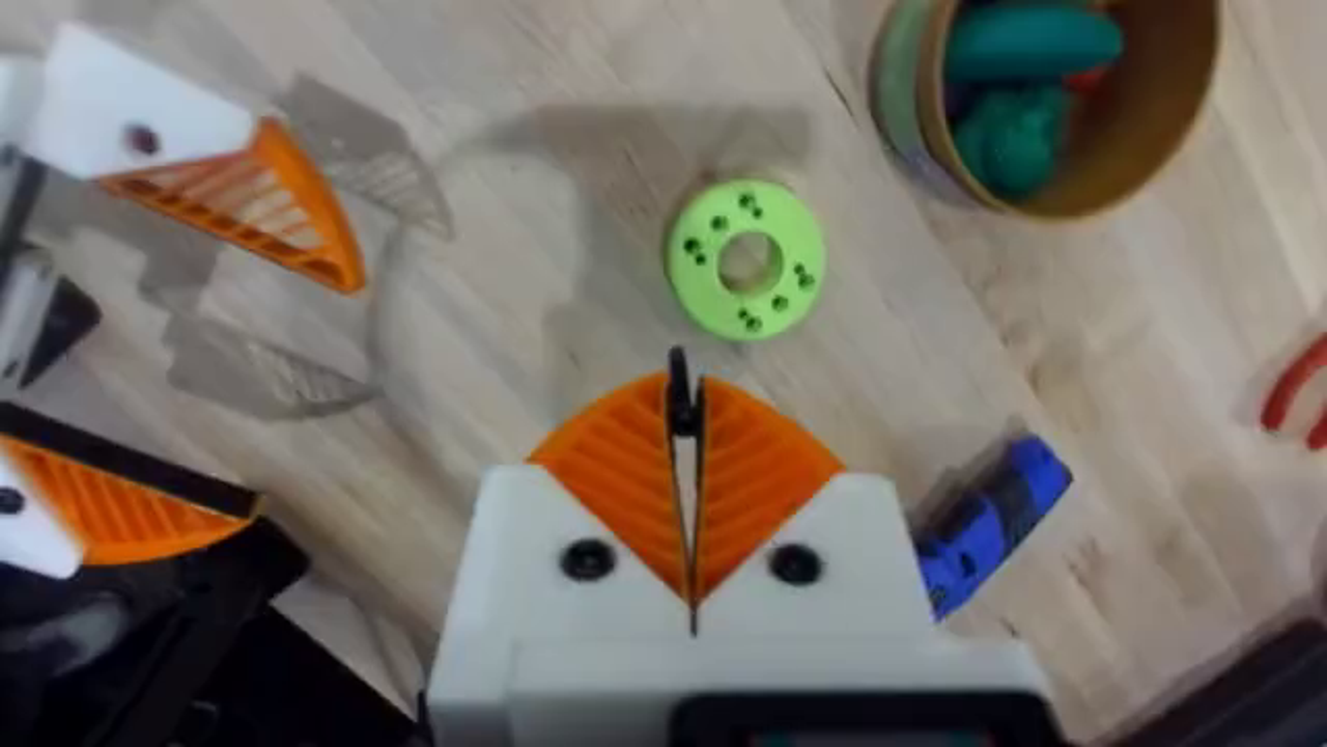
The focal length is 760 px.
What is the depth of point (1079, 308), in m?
0.484
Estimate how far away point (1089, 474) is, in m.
0.523
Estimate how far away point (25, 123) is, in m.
0.209
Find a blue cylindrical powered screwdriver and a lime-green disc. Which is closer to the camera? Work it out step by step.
Blue cylindrical powered screwdriver: at (979, 530), depth ≈ 48.0 cm
Lime-green disc: at (743, 206), depth ≈ 41.8 cm
Comparison: 41.8 < 48.0
Closer to the camera: lime-green disc
